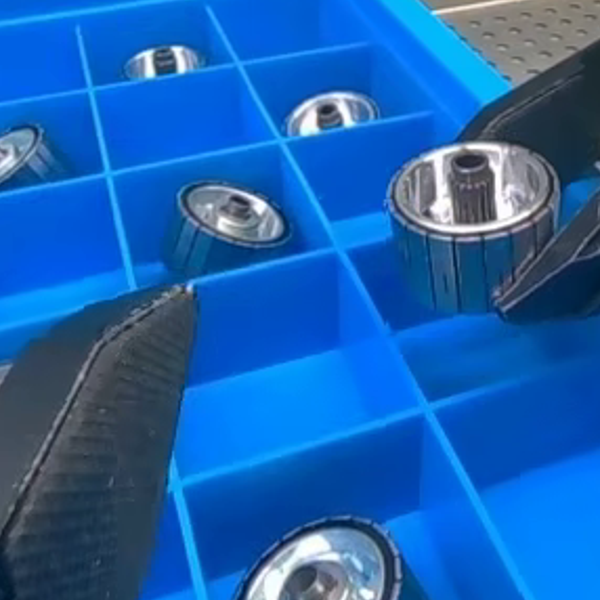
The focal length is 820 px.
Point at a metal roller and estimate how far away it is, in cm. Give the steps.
Position in the image: (473, 206)
Endpoints: (473, 143), (473, 311)
Size in the image = 311 - 143 = 168 px
Real size ~ 3.6 cm
Depth = focal length * real size / size in the image = 820 * 3.6 / 168 = 17.6 cm
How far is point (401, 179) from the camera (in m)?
0.172
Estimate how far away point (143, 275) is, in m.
0.238
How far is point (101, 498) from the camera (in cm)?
7.2
